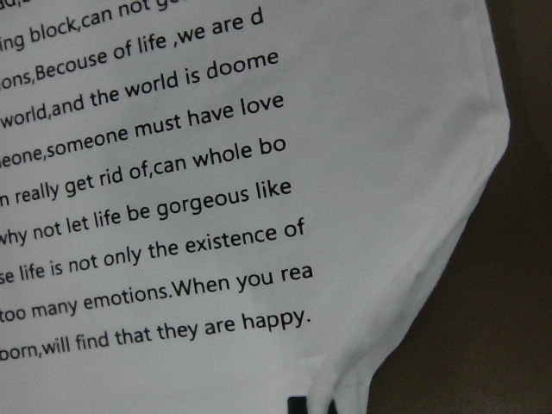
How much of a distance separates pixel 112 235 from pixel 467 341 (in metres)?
0.190

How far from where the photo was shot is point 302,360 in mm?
204

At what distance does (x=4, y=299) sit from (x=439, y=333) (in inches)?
9.39

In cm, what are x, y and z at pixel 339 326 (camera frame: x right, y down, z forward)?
(3.1, 6.1, 20.1)

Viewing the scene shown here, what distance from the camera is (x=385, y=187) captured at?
7.77 inches

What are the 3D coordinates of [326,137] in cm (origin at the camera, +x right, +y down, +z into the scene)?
(2.5, -3.4, 20.2)

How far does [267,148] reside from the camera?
20.6cm

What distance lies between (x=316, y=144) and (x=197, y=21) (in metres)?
0.091

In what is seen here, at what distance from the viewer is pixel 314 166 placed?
0.203 m

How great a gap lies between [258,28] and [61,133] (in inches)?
4.86

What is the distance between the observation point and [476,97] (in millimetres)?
191

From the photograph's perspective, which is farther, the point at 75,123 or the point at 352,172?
the point at 75,123

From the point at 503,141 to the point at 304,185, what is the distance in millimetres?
96

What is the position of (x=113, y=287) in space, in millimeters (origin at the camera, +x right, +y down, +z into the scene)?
(-90, 45, 218)

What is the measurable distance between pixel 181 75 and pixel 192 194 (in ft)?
0.210

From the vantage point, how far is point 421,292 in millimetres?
192

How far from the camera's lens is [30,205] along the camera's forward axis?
226 mm

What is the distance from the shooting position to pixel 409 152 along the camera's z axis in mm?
196

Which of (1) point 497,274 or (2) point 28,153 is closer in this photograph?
(1) point 497,274

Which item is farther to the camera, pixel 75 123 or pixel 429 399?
pixel 75 123

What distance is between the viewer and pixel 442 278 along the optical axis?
0.637ft
